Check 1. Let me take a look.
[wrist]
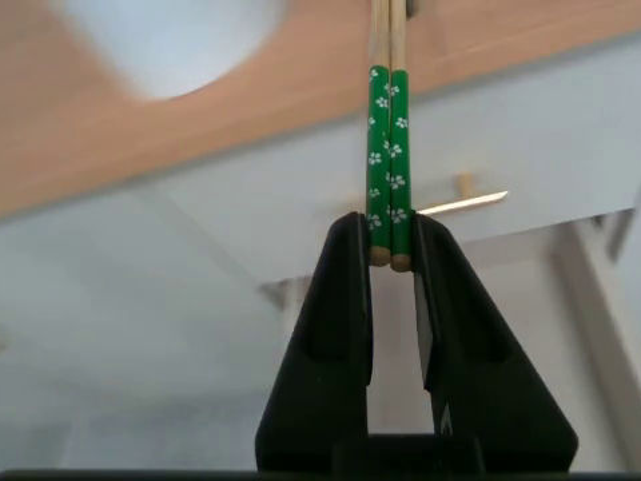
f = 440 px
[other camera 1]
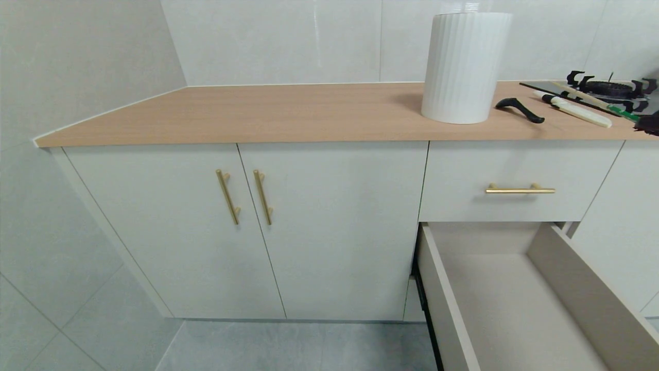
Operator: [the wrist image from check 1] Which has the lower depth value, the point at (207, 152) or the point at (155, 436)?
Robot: the point at (207, 152)
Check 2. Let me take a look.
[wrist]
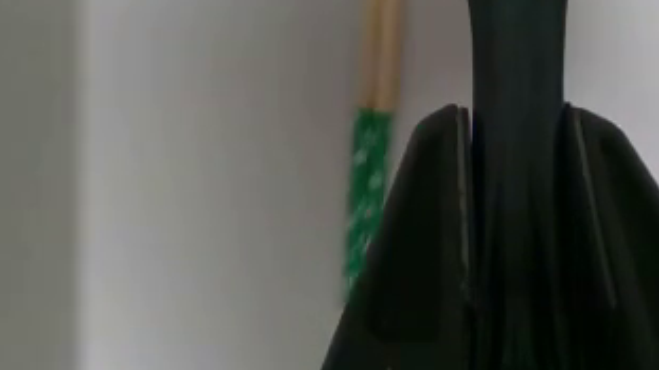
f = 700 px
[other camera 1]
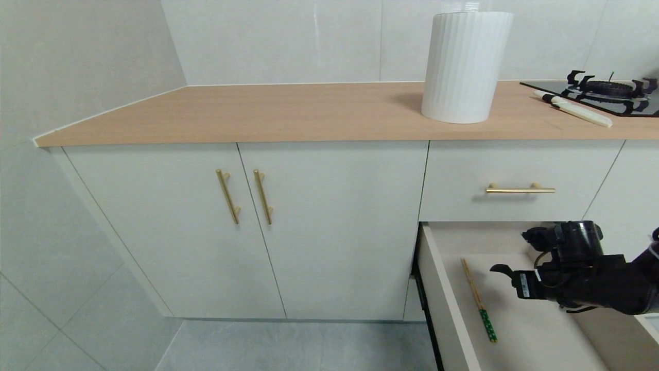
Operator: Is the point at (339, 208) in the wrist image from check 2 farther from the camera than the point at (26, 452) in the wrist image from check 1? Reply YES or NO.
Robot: NO
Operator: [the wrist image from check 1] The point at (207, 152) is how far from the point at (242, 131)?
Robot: 31 mm
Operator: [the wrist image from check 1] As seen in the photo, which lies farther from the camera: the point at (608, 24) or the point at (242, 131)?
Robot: the point at (242, 131)
